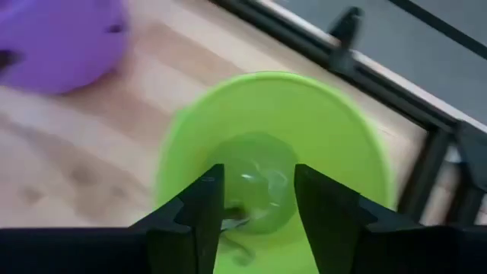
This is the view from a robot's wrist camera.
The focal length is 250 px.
The move that takes the tool tip to the purple bucket at (63, 35), in its own frame, is 5.4 in left, 2.4 in up and 3.6 in forward.
The arm's lateral step to align the jaws with the green bucket at (308, 133) is 1.7 in right.
Projected onto the approach axis, the distance from the fingertips to the green bucket at (308, 133) comes to 3.6 in.
